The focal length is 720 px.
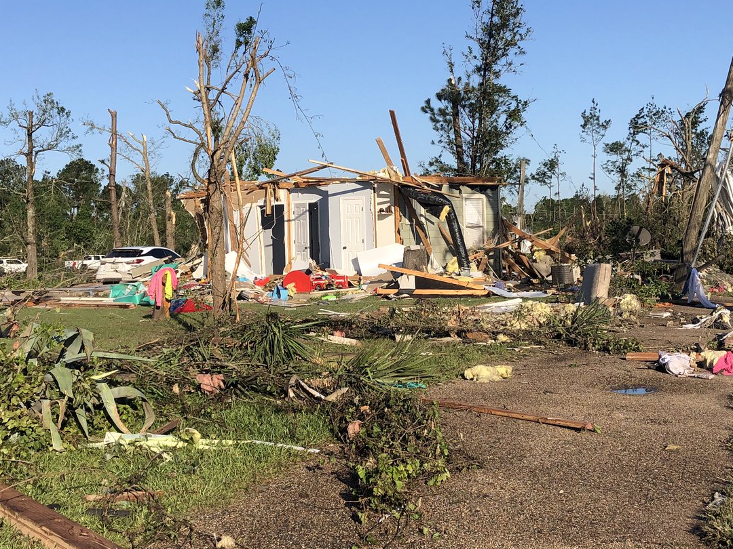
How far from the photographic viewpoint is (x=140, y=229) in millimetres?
40738

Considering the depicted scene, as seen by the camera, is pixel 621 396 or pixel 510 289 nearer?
pixel 621 396

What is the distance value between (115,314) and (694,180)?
17845mm

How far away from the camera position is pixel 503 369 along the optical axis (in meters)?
7.62

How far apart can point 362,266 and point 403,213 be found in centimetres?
207

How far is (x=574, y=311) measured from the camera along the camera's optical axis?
1024 cm

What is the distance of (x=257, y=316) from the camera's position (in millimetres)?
8418

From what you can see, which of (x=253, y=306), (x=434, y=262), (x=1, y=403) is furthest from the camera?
(x=434, y=262)

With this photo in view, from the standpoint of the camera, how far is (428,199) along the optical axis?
66.0ft

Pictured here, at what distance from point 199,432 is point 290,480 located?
4.08 ft

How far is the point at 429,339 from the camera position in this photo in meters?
9.85

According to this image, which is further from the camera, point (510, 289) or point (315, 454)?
point (510, 289)

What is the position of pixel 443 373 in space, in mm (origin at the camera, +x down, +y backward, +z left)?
(1055, -7748, -823)

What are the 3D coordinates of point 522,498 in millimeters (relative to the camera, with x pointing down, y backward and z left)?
(1297, -4208, -901)

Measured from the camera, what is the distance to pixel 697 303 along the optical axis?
14.4 metres

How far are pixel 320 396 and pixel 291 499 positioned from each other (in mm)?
1756

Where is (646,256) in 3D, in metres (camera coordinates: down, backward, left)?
(-0.45, -18.13, -6.99)

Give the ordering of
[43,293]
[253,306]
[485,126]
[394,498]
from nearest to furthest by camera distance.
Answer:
[394,498] → [43,293] → [253,306] → [485,126]

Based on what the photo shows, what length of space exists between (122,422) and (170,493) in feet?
4.87

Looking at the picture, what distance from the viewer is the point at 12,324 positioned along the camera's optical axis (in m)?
5.75

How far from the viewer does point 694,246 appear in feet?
50.8

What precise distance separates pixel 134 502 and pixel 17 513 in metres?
0.60

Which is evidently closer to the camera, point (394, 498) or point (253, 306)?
point (394, 498)
